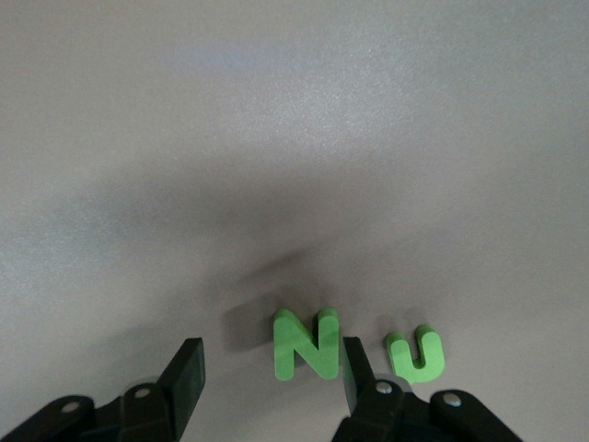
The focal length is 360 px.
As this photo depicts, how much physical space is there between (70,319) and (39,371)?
1.27 inches

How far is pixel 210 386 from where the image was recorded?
0.562 ft

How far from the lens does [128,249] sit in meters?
0.16

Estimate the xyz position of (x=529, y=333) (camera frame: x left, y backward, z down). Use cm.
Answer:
(-11.1, -16.7, 5.3)

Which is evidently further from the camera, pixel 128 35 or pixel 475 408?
pixel 128 35

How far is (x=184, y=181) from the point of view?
154 mm

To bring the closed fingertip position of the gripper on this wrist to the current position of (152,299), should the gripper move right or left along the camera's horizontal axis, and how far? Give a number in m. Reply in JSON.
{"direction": "left", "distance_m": 0.055}

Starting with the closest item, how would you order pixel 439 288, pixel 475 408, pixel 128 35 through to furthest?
pixel 475 408 < pixel 128 35 < pixel 439 288

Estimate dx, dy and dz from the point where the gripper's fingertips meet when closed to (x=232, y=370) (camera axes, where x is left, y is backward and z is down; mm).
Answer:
(20, -6, 11)

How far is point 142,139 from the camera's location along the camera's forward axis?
0.15m

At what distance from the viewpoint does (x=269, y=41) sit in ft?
0.47

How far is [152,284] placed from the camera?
16.2 centimetres

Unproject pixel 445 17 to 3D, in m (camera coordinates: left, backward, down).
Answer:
(-0.060, -0.142, -0.083)

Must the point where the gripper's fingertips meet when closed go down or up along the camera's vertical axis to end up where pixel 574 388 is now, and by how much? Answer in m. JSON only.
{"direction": "down", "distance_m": 0.021}

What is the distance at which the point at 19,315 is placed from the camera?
0.538ft

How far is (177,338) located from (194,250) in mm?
44

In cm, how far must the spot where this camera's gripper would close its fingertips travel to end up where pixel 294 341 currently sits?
1.2

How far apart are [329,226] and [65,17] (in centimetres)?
13.7

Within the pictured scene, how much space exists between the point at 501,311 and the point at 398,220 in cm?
6.7

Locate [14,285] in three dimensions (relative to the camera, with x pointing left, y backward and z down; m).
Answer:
(0.129, -0.161, 0.029)

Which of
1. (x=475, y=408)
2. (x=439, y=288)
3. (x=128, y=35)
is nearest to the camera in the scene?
(x=475, y=408)

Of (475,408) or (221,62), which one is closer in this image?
(475,408)

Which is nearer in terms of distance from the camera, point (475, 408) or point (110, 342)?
point (475, 408)

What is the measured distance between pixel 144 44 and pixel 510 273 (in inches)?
7.37

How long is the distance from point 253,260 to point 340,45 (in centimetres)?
9.7

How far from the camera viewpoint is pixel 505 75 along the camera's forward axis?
5.76 inches

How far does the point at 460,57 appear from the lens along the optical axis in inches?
5.71
